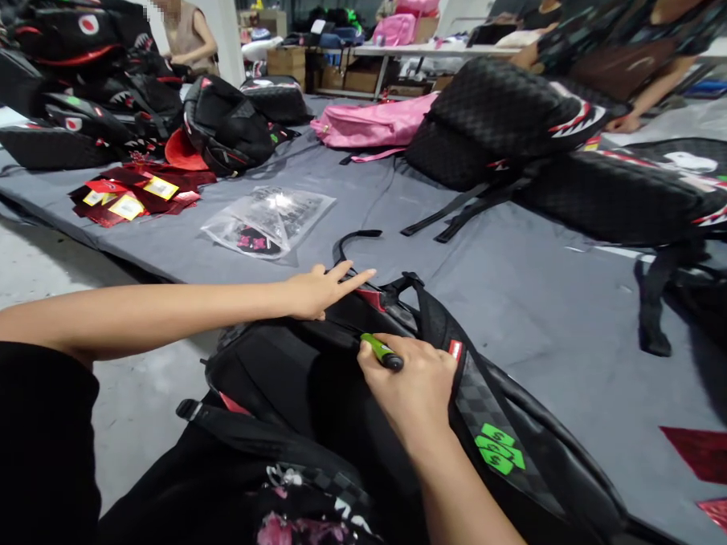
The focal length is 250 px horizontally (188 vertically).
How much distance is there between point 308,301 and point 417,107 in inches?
45.68

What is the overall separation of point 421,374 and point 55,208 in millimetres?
1070

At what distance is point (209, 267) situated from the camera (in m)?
0.503

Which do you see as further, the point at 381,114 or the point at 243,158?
the point at 381,114

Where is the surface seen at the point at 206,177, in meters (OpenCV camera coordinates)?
(-0.526, -0.436, 0.745)

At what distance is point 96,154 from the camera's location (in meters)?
0.659

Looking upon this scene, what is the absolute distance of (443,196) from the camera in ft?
2.820

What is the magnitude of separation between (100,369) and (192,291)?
135.7 cm

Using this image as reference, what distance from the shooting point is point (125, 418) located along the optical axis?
78.6cm

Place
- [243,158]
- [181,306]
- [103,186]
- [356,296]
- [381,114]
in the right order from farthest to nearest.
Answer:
[381,114] > [243,158] > [103,186] > [356,296] > [181,306]

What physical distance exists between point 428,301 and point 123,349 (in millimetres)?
361

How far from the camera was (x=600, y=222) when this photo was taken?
80.9cm

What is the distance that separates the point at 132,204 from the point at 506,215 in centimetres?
104.8

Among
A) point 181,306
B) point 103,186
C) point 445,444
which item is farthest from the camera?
point 103,186

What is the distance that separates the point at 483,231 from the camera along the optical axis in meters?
0.762

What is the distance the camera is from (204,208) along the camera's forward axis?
64.7 cm

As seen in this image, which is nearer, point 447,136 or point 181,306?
point 181,306

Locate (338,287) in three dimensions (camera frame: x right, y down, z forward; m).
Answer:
(-0.035, 0.027, 0.348)

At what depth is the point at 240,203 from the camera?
1.777ft

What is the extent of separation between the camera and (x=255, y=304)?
233 mm

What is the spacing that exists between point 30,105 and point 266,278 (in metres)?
1.281

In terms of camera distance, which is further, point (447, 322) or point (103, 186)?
point (103, 186)

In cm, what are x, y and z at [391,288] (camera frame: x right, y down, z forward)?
(3.8, 3.3, 43.7)
